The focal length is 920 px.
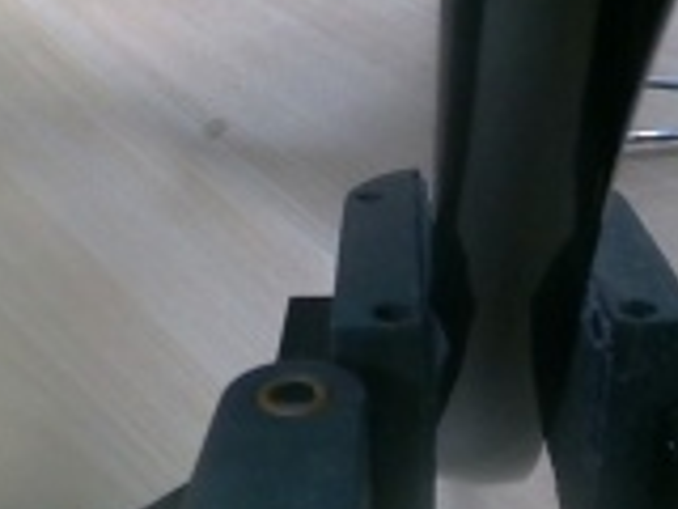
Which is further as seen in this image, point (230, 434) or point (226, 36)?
point (226, 36)

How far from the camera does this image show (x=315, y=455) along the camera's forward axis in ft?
0.211

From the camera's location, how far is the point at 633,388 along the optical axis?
7.3 centimetres

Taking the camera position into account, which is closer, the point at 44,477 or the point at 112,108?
the point at 44,477

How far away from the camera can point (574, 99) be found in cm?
5.9

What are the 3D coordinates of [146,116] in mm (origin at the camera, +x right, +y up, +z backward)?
(-48, 35, -234)

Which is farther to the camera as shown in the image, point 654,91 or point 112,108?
point 112,108

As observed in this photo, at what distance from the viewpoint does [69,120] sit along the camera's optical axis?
0.241 m

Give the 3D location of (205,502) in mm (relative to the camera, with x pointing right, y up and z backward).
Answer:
(-8, -16, -61)

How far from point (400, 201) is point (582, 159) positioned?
0.036 meters

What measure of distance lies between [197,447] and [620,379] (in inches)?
4.76

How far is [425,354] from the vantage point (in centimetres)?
7.5

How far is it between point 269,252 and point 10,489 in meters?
0.069

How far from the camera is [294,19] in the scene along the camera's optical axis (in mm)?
242

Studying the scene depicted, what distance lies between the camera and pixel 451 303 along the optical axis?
0.078 meters

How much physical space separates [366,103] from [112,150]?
0.212 feet

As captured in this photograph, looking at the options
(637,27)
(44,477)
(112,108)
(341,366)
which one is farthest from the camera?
(112,108)

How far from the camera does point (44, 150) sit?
0.237m

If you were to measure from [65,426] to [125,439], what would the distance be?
0.014 meters

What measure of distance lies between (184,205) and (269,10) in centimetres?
6.5

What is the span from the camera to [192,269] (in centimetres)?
20.4

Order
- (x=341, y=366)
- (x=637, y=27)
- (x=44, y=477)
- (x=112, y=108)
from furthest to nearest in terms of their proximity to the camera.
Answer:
(x=112, y=108), (x=44, y=477), (x=341, y=366), (x=637, y=27)

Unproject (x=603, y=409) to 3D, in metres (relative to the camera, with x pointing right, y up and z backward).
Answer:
(0.021, -0.012, -0.074)
